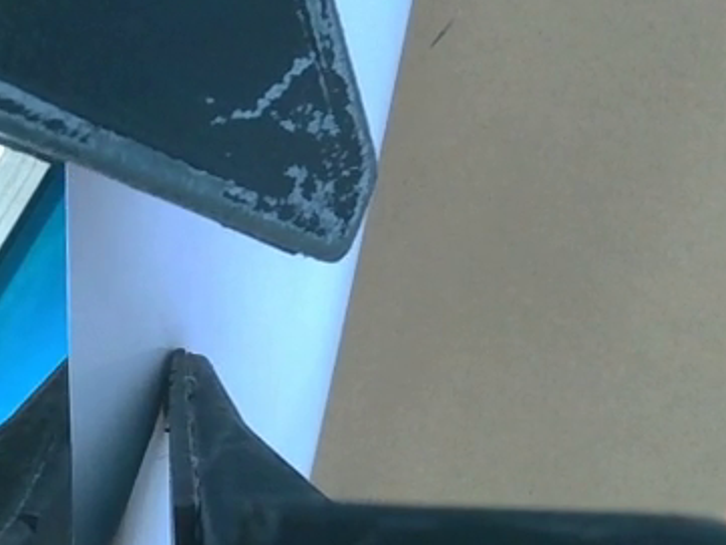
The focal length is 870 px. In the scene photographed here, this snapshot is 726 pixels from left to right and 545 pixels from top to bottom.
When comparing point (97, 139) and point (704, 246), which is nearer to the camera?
point (97, 139)

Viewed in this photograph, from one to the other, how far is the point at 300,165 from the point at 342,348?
0.206 m

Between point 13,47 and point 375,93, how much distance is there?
227 mm

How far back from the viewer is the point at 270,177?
0.092 m

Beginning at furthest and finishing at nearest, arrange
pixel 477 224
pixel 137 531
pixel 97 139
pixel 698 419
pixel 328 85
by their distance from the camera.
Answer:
pixel 698 419, pixel 477 224, pixel 137 531, pixel 328 85, pixel 97 139

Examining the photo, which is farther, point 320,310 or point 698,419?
point 698,419

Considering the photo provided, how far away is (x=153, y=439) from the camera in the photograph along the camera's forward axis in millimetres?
135

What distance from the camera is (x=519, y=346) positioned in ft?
1.027

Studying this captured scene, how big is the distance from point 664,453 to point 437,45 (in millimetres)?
161

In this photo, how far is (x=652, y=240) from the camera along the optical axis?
0.321 meters

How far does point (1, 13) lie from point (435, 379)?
0.830ft

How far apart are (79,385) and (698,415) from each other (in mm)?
269

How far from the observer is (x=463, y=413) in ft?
1.017

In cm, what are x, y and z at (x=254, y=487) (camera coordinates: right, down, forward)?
(-1.1, 2.2, 8.6)

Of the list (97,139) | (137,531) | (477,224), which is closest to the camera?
(97,139)

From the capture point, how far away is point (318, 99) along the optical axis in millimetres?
94

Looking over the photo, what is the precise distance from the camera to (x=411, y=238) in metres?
0.301

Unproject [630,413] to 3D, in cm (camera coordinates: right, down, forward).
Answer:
(8.9, 4.8, 32.5)

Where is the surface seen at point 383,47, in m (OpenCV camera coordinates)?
(0.005, -0.073, 0.288)

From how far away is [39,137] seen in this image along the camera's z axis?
0.225 ft

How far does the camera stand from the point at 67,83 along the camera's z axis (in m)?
0.072

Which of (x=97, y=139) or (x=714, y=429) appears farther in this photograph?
(x=714, y=429)

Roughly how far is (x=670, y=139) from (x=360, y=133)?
0.243 metres
